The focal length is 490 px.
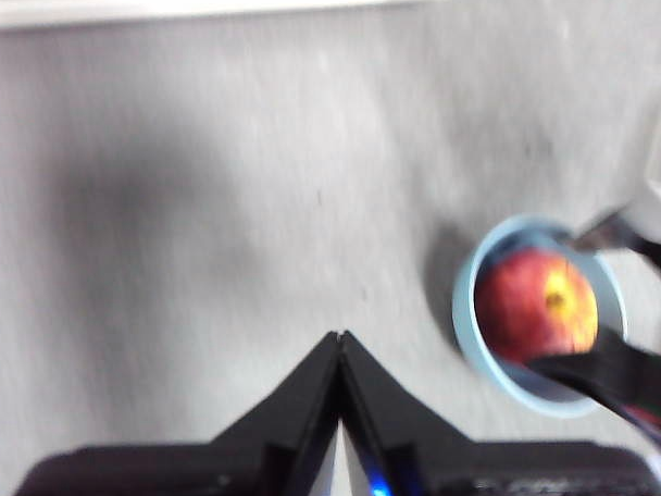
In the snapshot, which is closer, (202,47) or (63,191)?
(63,191)

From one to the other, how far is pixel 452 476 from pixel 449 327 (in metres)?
0.31

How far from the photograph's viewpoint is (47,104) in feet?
1.02

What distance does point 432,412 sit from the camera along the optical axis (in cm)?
8.8

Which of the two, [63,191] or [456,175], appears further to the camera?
[456,175]

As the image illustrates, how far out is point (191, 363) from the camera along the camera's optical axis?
0.29 meters

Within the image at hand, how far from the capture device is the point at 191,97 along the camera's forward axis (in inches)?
13.38

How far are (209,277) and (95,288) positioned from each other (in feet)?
0.21

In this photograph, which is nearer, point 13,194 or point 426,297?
point 13,194

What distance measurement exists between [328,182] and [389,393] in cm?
27.0

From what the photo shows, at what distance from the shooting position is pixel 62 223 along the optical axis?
29.5 cm

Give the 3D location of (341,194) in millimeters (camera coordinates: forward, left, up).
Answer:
(354, -8, 39)

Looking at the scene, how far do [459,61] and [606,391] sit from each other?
11.29 inches

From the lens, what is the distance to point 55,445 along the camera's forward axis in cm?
26.4

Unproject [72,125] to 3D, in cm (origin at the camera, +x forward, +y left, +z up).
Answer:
(31.2, 16.1, 7.6)

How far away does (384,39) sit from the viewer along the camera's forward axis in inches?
15.78

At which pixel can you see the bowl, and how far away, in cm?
(469, 313), 29.7 cm

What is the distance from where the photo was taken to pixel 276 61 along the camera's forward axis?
0.37 metres
